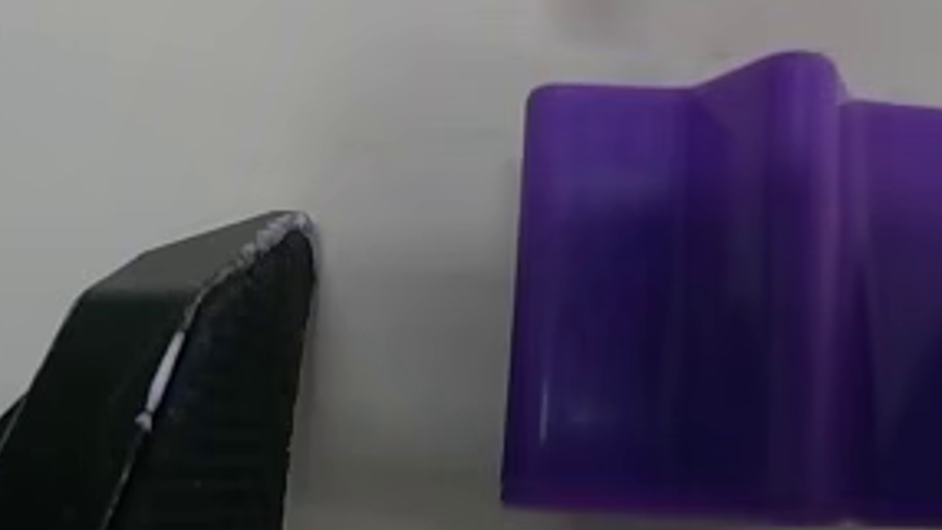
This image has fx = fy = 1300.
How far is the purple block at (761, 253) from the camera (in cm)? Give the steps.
Physical span ~ 3.1 cm
Endpoints: (753, 518), (768, 60)
Span in pixels = sqrt((768 - 753)**2 + (518 - 60)**2) = 458 px
Distance from the camera = focal length * physical span / span in pixels = 1300 * 3.1 / 458 = 8.8 cm
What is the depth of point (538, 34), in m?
0.110
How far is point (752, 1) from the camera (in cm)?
11.2
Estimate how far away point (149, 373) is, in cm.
7.2
